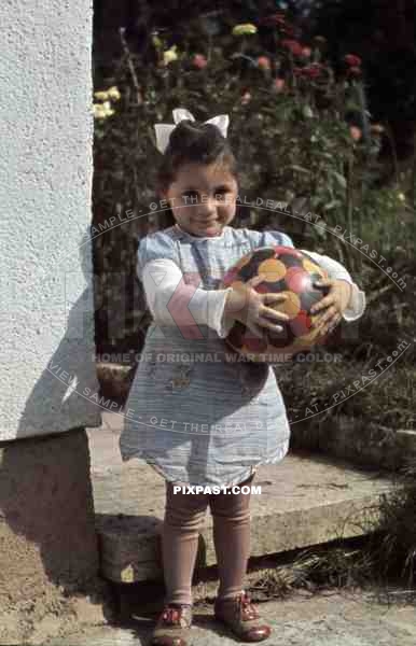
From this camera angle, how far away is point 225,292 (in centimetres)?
230

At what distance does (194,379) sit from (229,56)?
3.63m

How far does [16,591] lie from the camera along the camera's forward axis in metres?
2.48

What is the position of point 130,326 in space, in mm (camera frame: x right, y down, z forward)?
(-396, 19, 4598)

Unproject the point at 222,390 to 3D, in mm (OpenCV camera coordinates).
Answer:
(40, 187, 2490)

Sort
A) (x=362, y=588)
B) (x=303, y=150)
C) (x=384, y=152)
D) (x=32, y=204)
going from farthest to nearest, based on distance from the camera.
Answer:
1. (x=384, y=152)
2. (x=303, y=150)
3. (x=362, y=588)
4. (x=32, y=204)

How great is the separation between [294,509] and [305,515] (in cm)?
5

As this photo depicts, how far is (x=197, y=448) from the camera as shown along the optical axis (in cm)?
246

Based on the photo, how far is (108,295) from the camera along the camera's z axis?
4.70m

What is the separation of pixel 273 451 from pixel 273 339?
1.35ft

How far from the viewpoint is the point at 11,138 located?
2.35 m

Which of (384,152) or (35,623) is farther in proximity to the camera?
(384,152)

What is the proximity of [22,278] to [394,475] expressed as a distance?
1.66 meters

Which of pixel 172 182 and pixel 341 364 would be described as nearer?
pixel 172 182

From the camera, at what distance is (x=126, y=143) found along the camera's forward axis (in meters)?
4.71

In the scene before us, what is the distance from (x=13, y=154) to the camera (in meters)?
2.36

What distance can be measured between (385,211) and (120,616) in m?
3.35

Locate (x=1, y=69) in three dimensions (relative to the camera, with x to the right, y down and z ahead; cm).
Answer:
(-53, -66, 232)

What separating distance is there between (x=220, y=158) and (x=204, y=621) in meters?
1.34

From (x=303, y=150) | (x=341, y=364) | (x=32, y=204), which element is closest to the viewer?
(x=32, y=204)

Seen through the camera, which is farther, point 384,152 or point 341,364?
point 384,152

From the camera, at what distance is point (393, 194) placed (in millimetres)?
5473

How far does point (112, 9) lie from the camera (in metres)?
6.98
